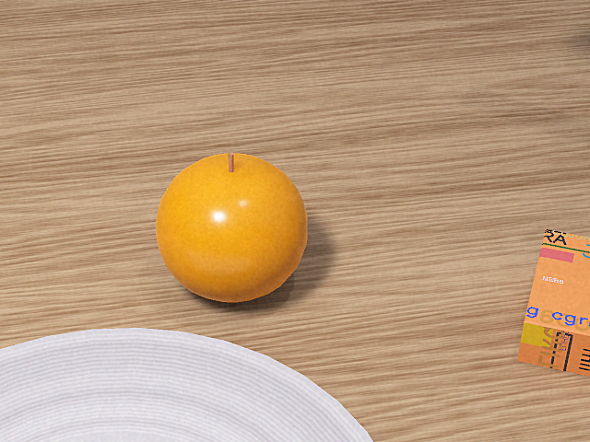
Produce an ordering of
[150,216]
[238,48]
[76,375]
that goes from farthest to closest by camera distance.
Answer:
[238,48] > [150,216] > [76,375]

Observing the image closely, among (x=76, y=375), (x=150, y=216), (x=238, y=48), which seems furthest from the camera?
(x=238, y=48)

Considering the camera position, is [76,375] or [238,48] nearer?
[76,375]

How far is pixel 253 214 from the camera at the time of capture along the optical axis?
0.598 metres

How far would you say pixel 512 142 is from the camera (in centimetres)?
75.4

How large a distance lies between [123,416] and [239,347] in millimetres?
61

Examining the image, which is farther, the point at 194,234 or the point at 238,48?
the point at 238,48

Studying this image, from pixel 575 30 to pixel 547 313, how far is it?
317mm

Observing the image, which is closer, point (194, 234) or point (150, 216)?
point (194, 234)

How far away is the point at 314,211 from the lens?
2.294 feet

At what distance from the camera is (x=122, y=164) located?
0.730 meters

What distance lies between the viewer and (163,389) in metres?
0.578

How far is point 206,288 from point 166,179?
0.411ft

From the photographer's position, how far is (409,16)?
869 millimetres

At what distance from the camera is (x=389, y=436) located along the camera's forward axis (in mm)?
573

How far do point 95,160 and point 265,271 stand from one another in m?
0.171

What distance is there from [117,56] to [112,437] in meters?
0.328

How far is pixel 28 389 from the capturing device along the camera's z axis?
57.4 centimetres

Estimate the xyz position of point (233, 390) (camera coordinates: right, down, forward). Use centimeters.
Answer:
(-2.7, 7.6, 57.5)

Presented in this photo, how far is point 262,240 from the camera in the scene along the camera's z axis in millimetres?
599

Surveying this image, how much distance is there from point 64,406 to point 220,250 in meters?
0.100

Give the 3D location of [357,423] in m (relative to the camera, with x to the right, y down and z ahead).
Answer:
(0.027, 0.087, 0.554)

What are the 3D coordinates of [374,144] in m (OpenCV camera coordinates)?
(0.047, -0.045, 0.750)
